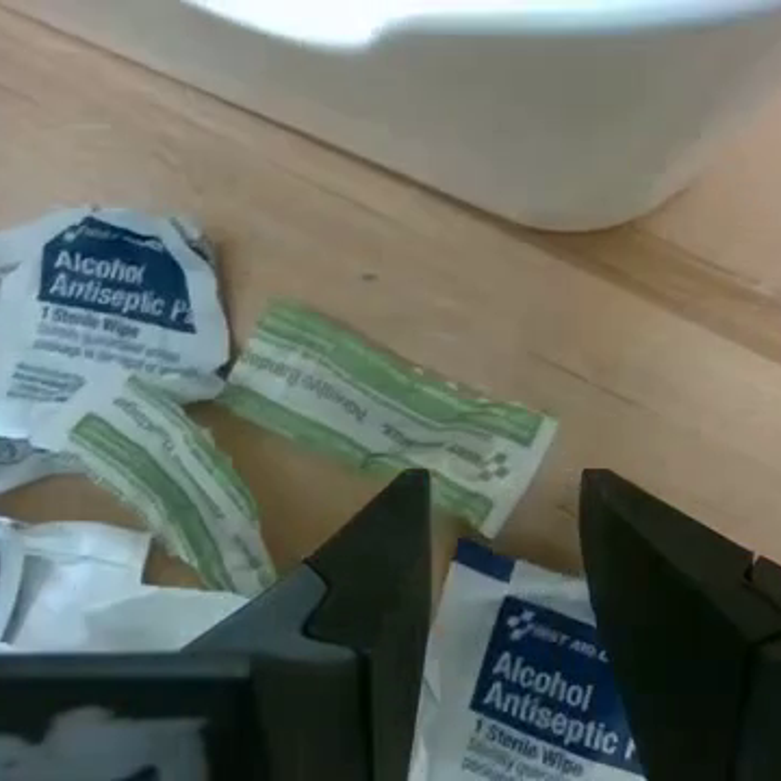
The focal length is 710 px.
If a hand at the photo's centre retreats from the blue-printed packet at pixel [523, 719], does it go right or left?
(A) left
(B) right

A

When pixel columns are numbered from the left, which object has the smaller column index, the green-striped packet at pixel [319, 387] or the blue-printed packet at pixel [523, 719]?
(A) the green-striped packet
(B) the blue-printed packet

A

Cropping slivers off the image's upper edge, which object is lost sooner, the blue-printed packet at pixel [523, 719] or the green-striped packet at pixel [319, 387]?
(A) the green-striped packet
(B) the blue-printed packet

A

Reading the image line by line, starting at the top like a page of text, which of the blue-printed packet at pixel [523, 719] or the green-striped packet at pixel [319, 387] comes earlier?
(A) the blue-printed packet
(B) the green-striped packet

B

